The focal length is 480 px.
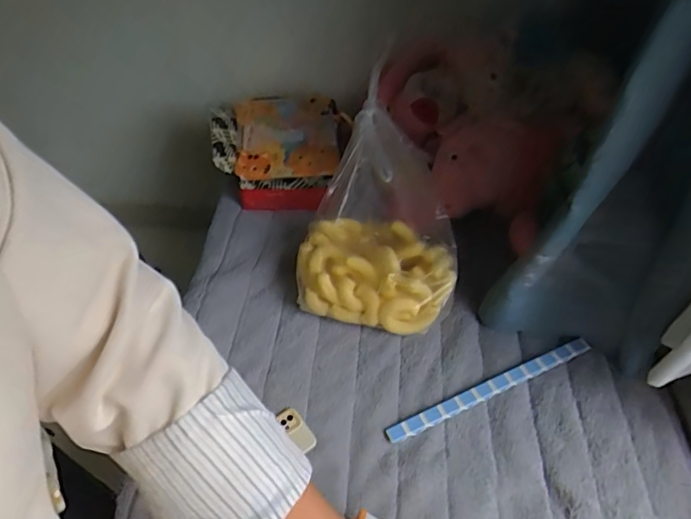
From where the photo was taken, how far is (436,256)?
0.854m

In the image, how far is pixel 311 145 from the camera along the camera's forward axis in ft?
3.514

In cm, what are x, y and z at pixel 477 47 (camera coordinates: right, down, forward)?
(26.0, -41.8, 94.9)

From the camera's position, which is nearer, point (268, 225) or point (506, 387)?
point (506, 387)

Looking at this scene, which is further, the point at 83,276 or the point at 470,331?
the point at 470,331

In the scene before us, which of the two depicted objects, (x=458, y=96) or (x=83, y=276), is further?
(x=458, y=96)

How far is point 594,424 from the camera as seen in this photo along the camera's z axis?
761mm

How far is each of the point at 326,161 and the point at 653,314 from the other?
66.5 centimetres

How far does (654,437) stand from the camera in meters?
0.742

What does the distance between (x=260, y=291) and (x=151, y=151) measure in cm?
58.3

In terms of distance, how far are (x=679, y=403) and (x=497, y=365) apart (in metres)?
0.276

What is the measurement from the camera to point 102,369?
281 mm

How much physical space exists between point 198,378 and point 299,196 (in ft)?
2.491

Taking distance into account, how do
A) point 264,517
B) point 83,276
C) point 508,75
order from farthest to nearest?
point 508,75, point 264,517, point 83,276

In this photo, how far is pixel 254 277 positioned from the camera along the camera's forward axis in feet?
3.175

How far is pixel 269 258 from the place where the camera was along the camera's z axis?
0.993 m

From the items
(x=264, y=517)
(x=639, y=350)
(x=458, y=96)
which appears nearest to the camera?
(x=264, y=517)

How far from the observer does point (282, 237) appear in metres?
1.015

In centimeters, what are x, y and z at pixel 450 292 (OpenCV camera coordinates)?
(17.8, 5.6, 81.7)

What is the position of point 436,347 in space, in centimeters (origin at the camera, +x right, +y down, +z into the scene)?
(16.2, 15.6, 85.4)

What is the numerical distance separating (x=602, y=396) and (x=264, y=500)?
678 millimetres

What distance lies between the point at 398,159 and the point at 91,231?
2.285 ft

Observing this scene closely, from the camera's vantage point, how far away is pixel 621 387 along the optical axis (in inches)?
30.83
